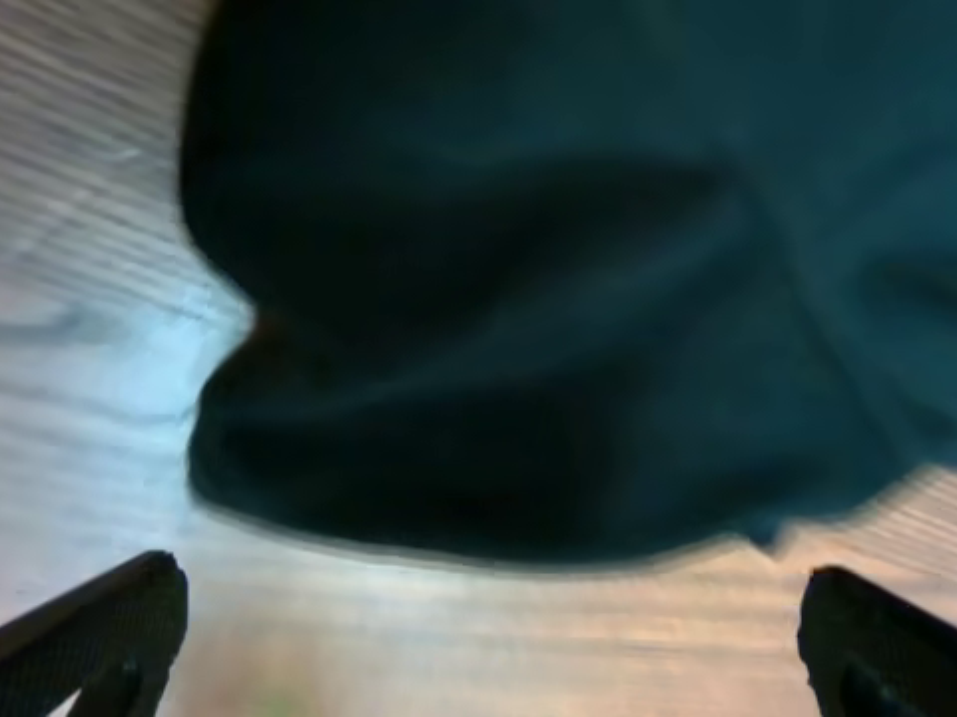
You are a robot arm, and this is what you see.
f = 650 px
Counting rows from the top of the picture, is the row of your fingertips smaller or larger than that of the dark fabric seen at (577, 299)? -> Larger.
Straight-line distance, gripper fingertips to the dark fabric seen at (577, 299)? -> 6 centimeters.
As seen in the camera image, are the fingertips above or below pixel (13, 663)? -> Above.
